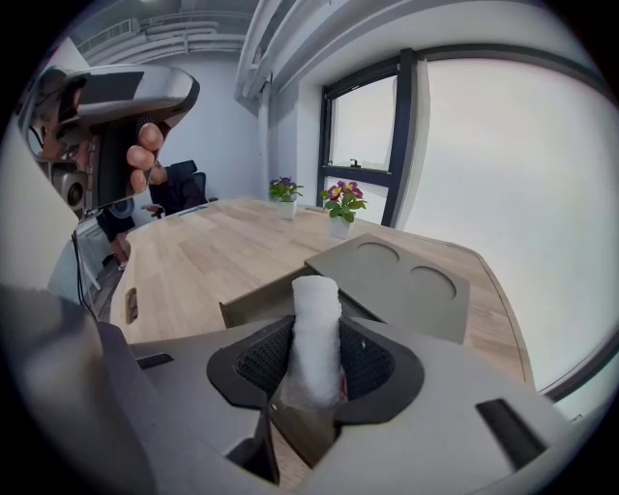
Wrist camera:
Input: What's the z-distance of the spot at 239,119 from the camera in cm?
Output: 150.9 cm
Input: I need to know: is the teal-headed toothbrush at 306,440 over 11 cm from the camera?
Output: not in frame
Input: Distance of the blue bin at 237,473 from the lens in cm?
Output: can't see any blue bin
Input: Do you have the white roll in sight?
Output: yes
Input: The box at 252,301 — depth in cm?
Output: 18.3 cm
